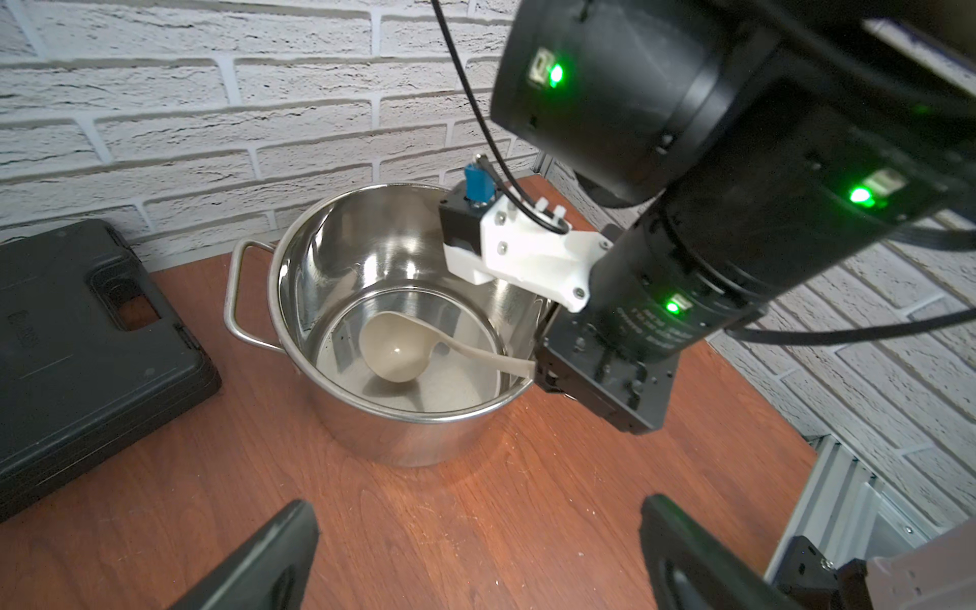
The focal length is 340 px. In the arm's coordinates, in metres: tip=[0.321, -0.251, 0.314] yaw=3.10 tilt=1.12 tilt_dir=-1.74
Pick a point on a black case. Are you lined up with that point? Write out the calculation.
Black case: pixel (96, 382)
Spot straight below the gripper: (397, 561)
Gap right in the picture ≈ -0.279 m
Gap up in the picture ≈ 0.116 m
Picture right, in the arm's axes = (cos(yaw), sin(yaw)) = (cos(3.10), sin(3.10)) = (-0.999, 0.042)
Picture up, in the arm's axes = (-sin(yaw), cos(yaw)) = (-0.042, -0.999)
Move = gap right × picture right + gap up × picture up = -0.279 × (-0.999, 0.042) + 0.116 × (-0.042, -0.999) = (0.274, -0.128) m
Target = tip + move = (0.321, -0.251) + (0.274, -0.128) = (0.595, -0.379) m
Length of the move = √(0.274² + (-0.128)²) = 0.302 m
Lined up (within 0.02 m)? 0.302 ≥ 0.02, so no
